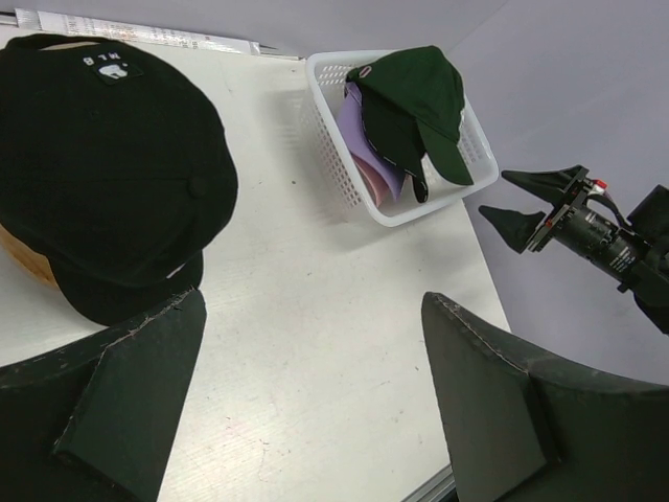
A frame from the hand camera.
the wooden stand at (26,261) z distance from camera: 0.395 meters
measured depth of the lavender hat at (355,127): 0.578 meters
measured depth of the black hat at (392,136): 0.582 meters
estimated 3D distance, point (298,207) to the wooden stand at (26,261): 0.341 meters
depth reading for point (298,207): 0.614 meters
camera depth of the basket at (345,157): 0.548 meters
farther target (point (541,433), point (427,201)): point (427,201)
